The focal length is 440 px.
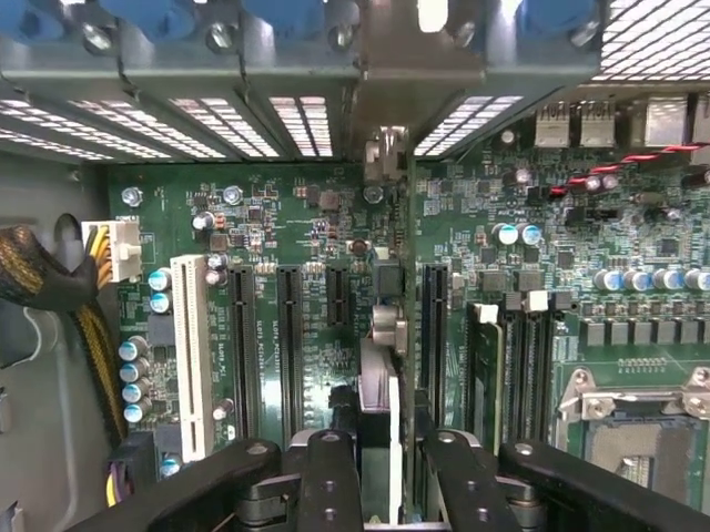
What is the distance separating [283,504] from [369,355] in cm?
5.4

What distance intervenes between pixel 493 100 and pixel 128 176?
0.494 feet

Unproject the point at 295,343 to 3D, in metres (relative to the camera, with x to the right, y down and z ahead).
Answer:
(-0.025, 0.031, 0.187)

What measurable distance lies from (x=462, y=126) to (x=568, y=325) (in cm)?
11.7

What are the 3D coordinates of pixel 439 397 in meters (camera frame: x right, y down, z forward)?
(0.037, 0.054, 0.187)

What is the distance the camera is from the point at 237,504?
9.3cm

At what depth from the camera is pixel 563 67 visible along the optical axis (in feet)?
0.246

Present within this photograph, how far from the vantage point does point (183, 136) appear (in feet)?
0.416

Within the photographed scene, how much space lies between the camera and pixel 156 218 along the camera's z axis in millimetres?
181

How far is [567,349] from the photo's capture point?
192mm

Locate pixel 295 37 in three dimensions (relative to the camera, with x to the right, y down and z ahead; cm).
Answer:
(-1.0, -3.9, 7.2)

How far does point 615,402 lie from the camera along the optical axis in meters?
0.194

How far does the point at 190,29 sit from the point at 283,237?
0.386 ft

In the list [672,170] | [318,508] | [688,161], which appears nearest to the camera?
[318,508]

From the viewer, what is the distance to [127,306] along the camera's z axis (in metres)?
0.185

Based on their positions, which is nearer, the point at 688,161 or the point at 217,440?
the point at 688,161

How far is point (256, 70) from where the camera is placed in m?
0.075

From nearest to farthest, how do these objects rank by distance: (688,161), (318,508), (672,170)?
1. (318,508)
2. (688,161)
3. (672,170)

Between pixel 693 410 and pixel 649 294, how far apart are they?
0.183ft

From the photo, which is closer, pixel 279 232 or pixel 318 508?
pixel 318 508

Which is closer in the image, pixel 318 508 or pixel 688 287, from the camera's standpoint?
pixel 318 508

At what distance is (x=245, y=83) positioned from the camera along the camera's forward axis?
0.259ft

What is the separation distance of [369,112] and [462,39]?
0.097ft
